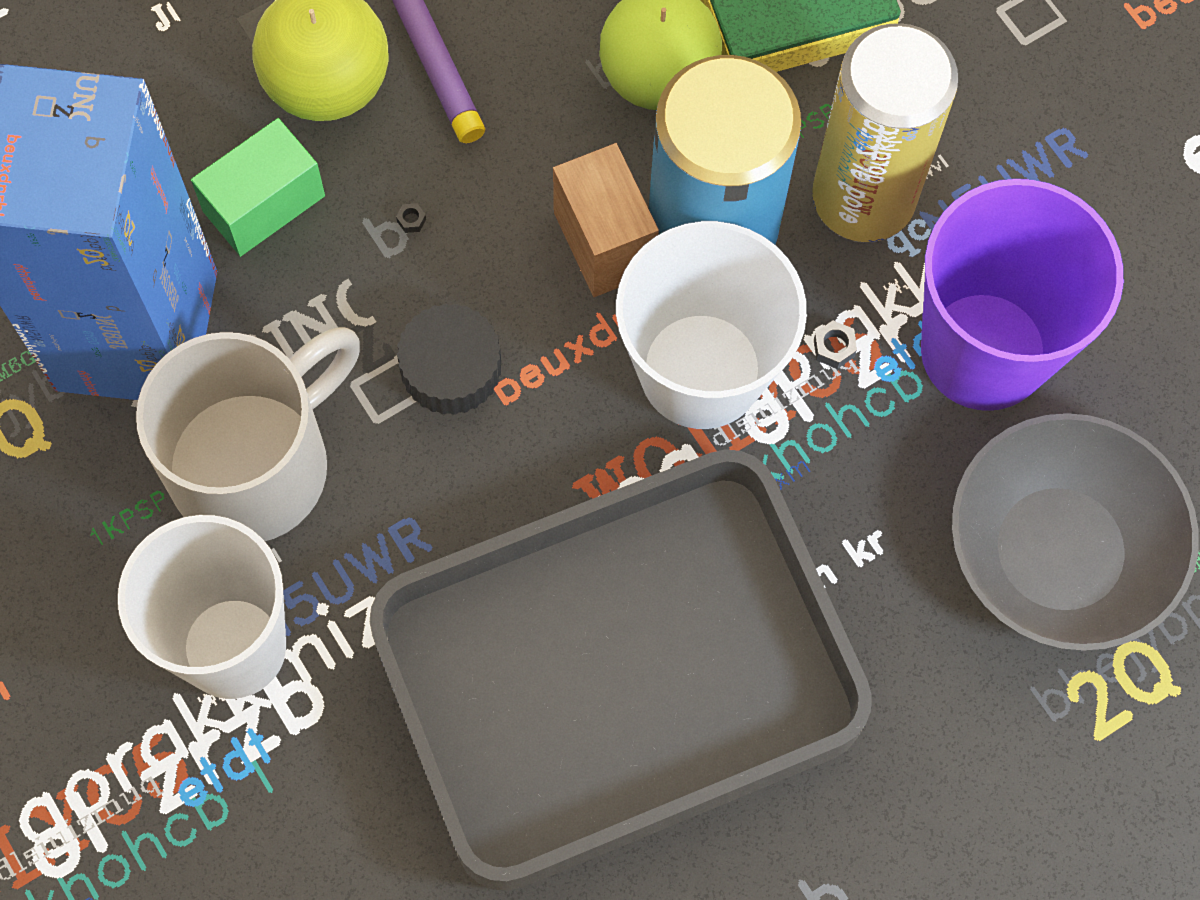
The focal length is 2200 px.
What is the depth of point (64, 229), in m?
0.888
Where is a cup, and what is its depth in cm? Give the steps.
Position in the image: (1014, 290)
Edge pixels: (922, 358), (1094, 210)
Apparent span = √((1094 - 922)² + (358 - 210)²) = 227 px
True span ≈ 11.1 cm
Distance = focal length · true span / apparent span = 2200 · 11.1 / 227 = 107.6 cm
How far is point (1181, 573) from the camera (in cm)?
102.5
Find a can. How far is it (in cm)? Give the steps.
Position in the image: (724, 146)
Edge pixels: (719, 221), (733, 55)
Apparent span = √((733 - 719)² + (221 - 55)²) = 167 px
True span ≈ 7.6 cm
Distance = focal length · true span / apparent span = 2200 · 7.6 / 167 = 100.1 cm
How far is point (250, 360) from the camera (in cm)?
102.9
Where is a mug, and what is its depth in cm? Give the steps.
Position in the image: (242, 426)
Edge pixels: (141, 391), (321, 439)
Apparent span = √((321 - 141)² + (439 - 391)²) = 186 px
True span ≈ 8.4 cm
Distance = focal length · true span / apparent span = 2200 · 8.4 / 186 = 99.4 cm
